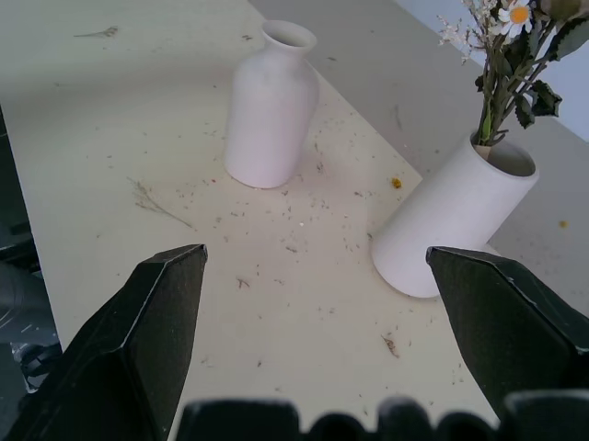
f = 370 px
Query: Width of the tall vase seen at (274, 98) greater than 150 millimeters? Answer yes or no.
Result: No.
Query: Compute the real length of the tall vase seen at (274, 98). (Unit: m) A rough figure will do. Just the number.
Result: 0.15
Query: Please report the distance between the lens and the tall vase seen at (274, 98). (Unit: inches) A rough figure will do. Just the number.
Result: 11
